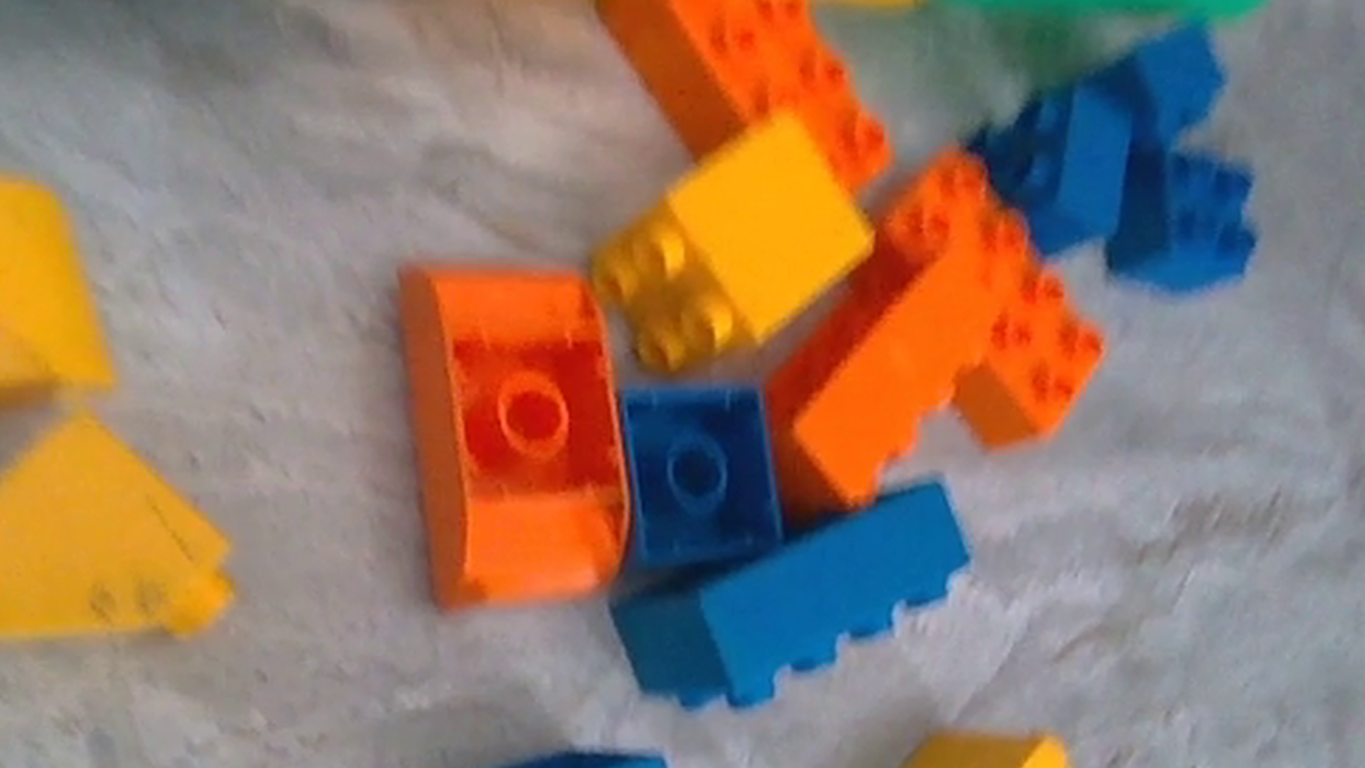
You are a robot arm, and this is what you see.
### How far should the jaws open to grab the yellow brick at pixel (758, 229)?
~33 millimeters

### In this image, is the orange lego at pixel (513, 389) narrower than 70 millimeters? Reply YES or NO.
YES

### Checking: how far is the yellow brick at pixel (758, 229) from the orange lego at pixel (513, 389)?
~58 millimeters

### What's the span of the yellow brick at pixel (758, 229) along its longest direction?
~49 millimeters

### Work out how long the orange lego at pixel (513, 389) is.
~59 millimeters

